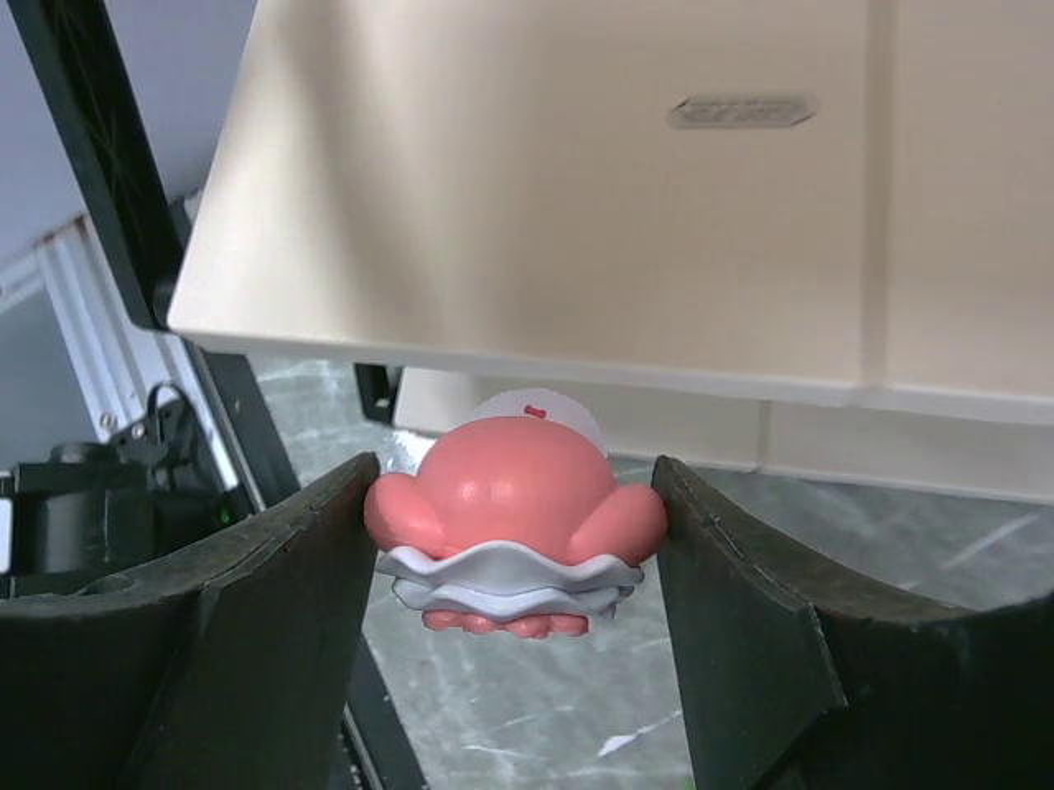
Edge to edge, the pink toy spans five centimetres.
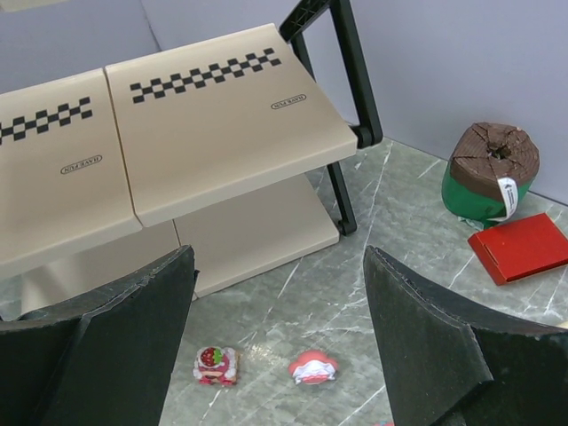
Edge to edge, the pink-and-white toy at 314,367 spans four centimetres.
